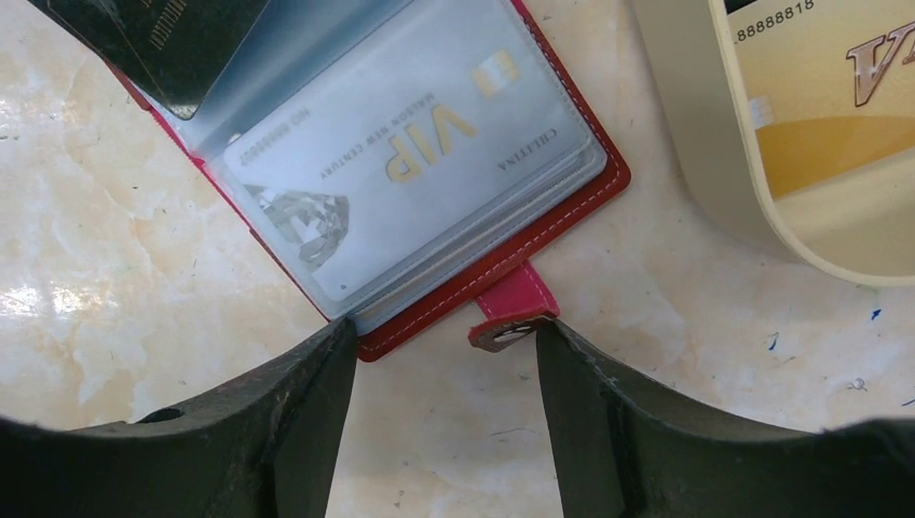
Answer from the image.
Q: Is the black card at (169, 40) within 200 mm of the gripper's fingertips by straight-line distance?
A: Yes
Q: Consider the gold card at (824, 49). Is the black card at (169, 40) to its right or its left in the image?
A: left
